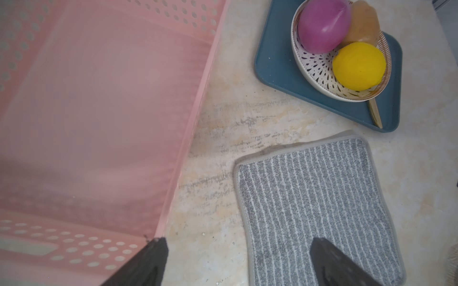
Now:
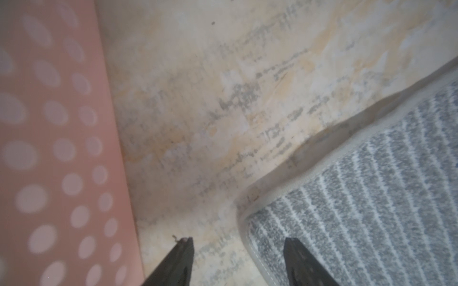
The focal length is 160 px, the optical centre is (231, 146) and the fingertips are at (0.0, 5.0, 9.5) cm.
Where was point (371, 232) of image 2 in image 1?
[289, 194]
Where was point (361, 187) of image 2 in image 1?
[286, 171]
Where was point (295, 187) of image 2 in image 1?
[261, 160]
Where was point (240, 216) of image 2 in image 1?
[235, 166]
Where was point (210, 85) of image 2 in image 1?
[239, 113]
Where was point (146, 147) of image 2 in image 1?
[206, 124]
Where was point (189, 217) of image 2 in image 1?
[213, 159]
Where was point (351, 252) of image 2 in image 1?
[279, 201]
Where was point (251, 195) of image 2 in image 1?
[242, 159]
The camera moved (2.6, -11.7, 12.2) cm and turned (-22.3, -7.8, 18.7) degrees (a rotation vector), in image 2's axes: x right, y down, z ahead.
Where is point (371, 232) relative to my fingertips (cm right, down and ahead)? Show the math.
Match in image 1: (289, 194)
Lens distortion: small
Corrected for the turn = (289, 194) rotated by (22.3, 7.8, -18.7) degrees = (317, 107)
Parallax in y = 107 − 232 = -125 px
Pixels from centre = 107 − 146 = -39 px
Depth = (focal length × move down − pixels from centre × move ahead) / parallax = (160 × (-11.7) − (-39) × 12.2) / (-125) = (-1872 − (-475.8)) / (-125) = -1396.2 / (-125) = 11.2 cm
Right of the camera ≈ 9.9 cm
Down from the camera ≈ 5.7 cm
From the fingertips = (right, down, depth) − fingertips = (9.9, 5.7, 11.2) − (0.0, 5.0, 9.5) = (9.9, 0.7, 1.7) cm
If I closed now, would that point be between the fingertips? no
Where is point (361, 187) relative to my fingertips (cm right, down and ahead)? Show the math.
Match in image 1: (286, 171)
Lens distortion: small
Corrected for the turn = (286, 171) rotated by (22.3, 7.8, -18.7) degrees = (309, 83)
Parallax in y = 83 − 187 = -104 px
Pixels from centre = 83 − 146 = -63 px
Depth = (focal length × move down − pixels from centre × move ahead) / parallax = (160 × (-11.7) − (-63) × 12.2) / (-104) = (-1872 − (-768.6)) / (-104) = -1103.4 / (-104) = 10.6 cm
Right of the camera ≈ 8.6 cm
Down from the camera ≈ 2.5 cm
From the fingertips = (right, down, depth) − fingertips = (8.6, 2.5, 10.6) − (0.0, 5.0, 9.5) = (8.6, -2.5, 1.1) cm
If I closed now, would that point be between the fingertips? no
